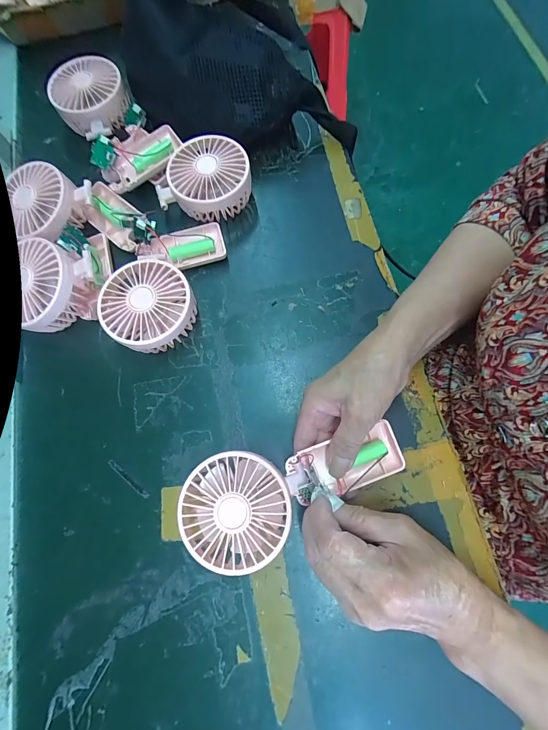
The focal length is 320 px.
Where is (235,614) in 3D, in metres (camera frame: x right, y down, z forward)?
(-0.032, 0.204, 0.263)

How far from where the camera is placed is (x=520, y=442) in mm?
213

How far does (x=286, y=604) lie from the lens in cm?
26.3

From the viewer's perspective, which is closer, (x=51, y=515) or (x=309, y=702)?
(x=309, y=702)

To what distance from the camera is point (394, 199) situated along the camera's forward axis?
1327 mm

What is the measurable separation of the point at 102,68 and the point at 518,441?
57.4 centimetres

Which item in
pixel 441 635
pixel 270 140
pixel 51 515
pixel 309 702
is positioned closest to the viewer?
pixel 441 635

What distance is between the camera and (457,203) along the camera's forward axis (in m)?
1.432

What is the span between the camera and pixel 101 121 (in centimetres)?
38.2

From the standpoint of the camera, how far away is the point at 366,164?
133.4 centimetres

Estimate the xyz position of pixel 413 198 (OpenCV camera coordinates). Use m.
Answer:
(0.584, -0.695, 1.344)

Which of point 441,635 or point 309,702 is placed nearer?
point 441,635

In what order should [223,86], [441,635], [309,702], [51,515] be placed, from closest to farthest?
[441,635] < [309,702] < [51,515] < [223,86]

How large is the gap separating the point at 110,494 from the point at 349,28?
4.831ft

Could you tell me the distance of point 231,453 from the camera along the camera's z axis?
25.3cm

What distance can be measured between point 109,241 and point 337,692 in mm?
462

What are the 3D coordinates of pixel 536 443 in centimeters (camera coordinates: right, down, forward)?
(16.5, 4.9, 20.3)

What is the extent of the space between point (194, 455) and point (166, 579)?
0.102m

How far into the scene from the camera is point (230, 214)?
364 millimetres

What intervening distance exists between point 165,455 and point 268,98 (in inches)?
15.10

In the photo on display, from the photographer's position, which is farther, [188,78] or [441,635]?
[188,78]

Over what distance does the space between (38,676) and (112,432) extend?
0.195 metres

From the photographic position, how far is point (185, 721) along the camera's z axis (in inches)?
9.66
